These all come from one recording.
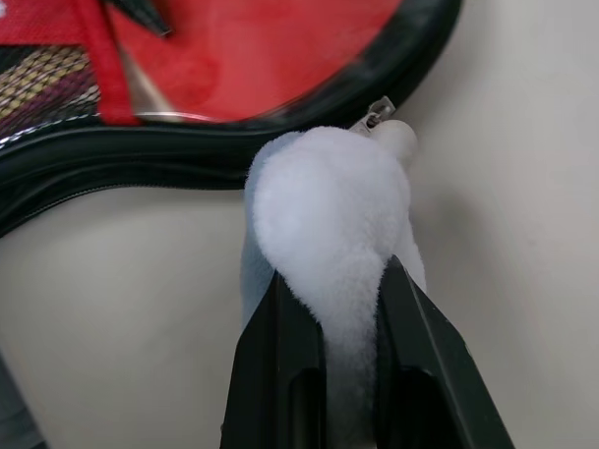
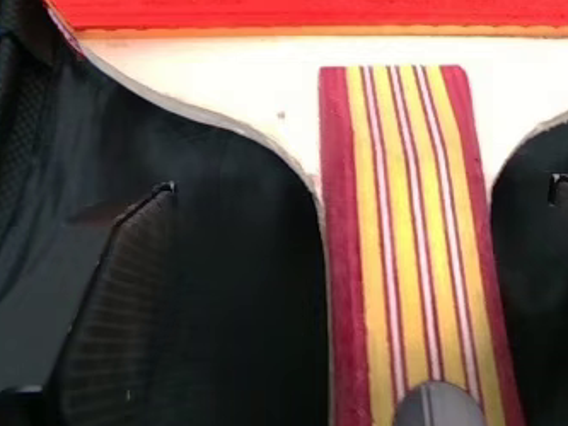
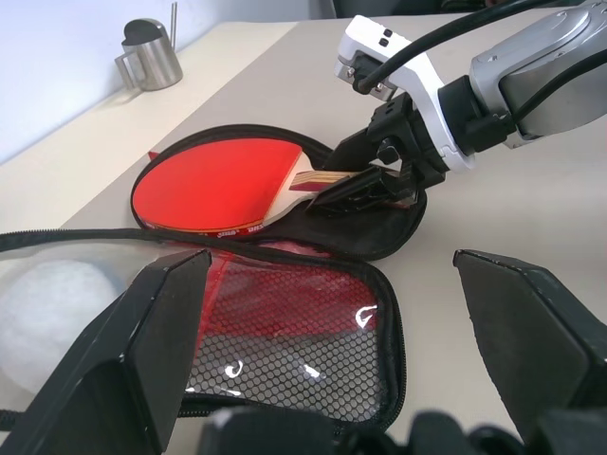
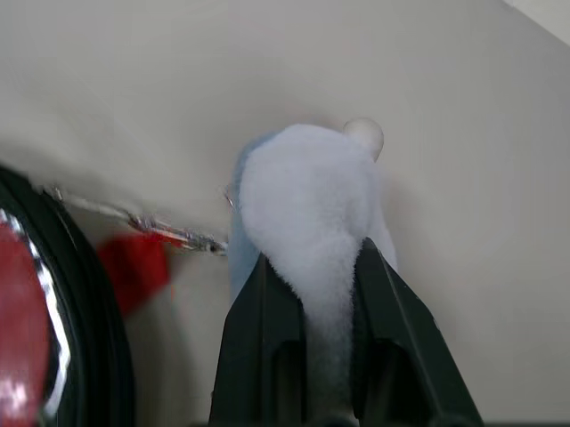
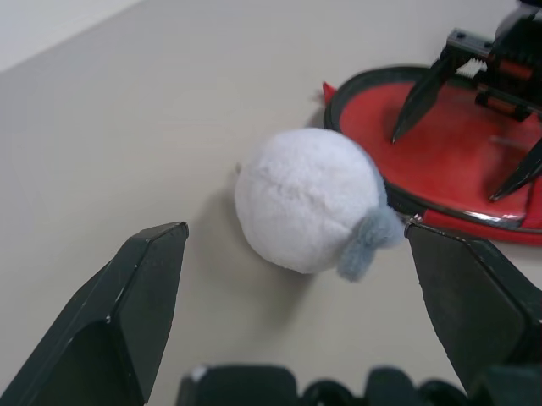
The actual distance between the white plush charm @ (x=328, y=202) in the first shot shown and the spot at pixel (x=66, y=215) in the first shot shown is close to 13.3 centimeters.
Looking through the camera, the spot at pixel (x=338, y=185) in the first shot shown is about 6.9 centimeters away.
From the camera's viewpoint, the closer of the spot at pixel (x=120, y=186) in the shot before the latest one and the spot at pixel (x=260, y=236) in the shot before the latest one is the spot at pixel (x=260, y=236) in the shot before the latest one.
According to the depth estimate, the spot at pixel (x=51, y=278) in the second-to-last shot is 10.5 centimeters from the camera.
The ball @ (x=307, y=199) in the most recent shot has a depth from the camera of 14.1 centimeters.
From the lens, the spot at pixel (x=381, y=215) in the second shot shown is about 10.2 centimeters away.
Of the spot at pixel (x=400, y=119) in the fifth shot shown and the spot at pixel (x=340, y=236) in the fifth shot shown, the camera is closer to the spot at pixel (x=340, y=236) in the fifth shot shown.
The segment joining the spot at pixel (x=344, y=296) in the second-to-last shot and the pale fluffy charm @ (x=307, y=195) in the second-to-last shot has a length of 2.3 centimeters.
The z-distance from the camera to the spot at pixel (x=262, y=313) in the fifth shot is 18.0 centimeters.
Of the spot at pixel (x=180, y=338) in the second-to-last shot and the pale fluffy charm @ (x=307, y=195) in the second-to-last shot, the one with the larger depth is the spot at pixel (x=180, y=338) in the second-to-last shot.
